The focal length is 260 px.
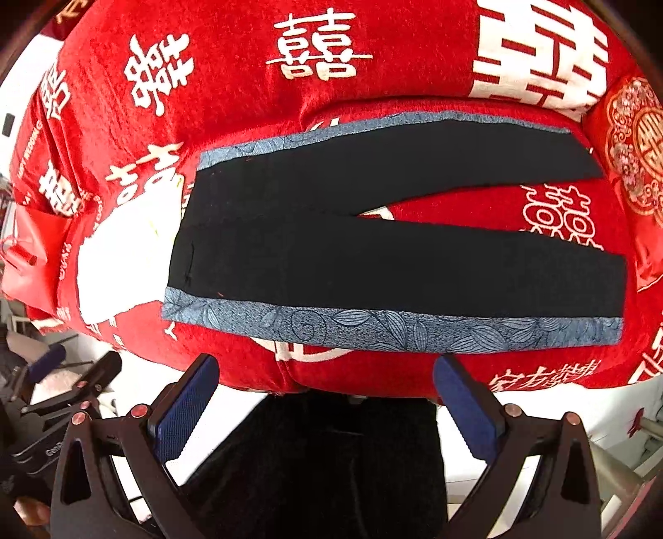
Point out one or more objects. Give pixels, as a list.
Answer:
- red decorated cushion [638,166]

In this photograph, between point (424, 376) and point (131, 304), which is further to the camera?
point (131, 304)

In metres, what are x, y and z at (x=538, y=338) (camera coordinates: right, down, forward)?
(0.290, 0.081, 0.257)

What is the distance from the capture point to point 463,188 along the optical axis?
328 millimetres

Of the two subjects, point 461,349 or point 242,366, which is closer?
point 461,349

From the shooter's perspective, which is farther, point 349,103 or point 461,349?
point 349,103

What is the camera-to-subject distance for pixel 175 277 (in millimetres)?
415

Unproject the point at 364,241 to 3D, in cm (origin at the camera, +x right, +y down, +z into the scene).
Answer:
(4.9, -5.3, 34.3)

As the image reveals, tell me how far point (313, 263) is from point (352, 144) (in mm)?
225

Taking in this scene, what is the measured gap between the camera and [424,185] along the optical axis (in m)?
0.34

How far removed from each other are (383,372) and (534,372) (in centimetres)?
24.7

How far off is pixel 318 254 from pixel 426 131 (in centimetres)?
28.4

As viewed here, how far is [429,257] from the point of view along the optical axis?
31.6cm

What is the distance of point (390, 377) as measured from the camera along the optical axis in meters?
0.35

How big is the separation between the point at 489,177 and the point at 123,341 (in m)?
0.86

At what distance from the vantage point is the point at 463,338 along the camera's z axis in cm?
28.8

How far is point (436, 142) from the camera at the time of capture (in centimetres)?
35.0

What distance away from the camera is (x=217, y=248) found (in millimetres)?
406
